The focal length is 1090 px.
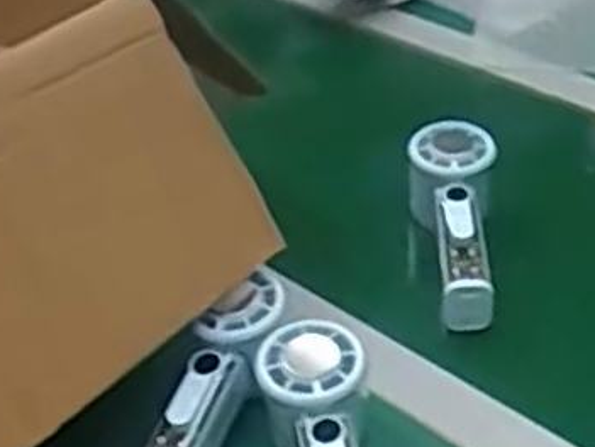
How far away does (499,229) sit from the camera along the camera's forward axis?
35.59 inches

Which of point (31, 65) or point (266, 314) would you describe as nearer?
point (31, 65)

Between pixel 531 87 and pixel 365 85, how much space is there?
244 millimetres

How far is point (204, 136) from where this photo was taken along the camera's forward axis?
0.539m

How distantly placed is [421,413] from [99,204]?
213mm

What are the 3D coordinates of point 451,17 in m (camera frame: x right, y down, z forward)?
(0.137, -0.183, 0.962)

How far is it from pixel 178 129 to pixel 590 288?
0.496 meters

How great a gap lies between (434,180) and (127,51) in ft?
0.814

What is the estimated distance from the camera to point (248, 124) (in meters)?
1.302

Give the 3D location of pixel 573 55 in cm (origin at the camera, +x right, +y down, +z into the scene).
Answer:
(24.2, -14.8, 94.3)

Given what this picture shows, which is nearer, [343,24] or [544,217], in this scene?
[544,217]

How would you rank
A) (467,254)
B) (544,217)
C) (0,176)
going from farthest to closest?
(544,217) → (467,254) → (0,176)

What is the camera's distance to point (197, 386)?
22.50 inches

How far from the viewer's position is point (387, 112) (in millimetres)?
1138

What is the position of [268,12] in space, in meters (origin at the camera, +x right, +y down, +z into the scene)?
(-0.027, -0.203, 1.051)

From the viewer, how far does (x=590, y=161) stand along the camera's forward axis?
2.879 feet

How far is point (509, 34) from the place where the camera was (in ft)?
3.104

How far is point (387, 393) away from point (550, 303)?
35.4cm

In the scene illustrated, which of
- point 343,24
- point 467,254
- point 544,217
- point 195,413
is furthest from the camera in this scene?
point 343,24

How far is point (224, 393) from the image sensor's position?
584mm

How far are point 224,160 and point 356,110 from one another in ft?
2.177

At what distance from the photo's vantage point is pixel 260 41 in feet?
3.738
